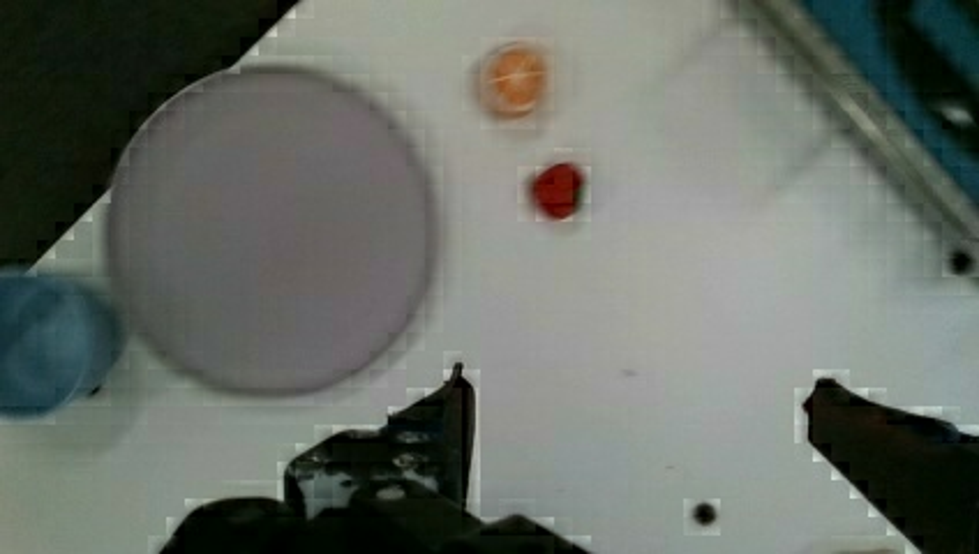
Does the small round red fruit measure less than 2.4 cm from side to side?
Nope

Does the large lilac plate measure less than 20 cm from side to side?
Nope

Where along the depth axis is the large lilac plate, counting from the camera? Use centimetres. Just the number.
54.5

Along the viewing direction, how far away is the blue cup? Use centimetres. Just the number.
52.1

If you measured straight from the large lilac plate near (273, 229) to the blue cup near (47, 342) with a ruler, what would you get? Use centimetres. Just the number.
18.0

